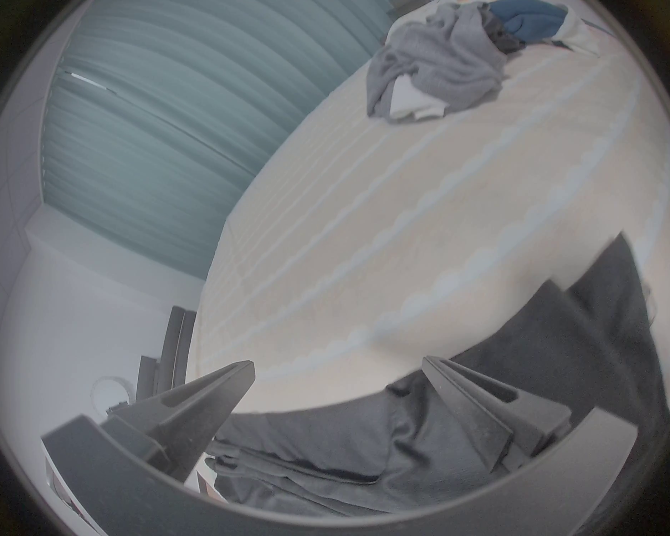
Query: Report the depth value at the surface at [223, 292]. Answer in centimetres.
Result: 54.5 cm, roughly.
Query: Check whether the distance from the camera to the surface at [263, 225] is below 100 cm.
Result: Yes
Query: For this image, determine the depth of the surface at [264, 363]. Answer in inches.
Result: Somewhere near 9.7 in.
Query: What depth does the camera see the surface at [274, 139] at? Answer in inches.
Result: I'd say 44.8 in.
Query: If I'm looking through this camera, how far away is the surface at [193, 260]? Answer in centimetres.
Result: Around 193.3 cm.
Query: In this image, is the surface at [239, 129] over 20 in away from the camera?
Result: Yes
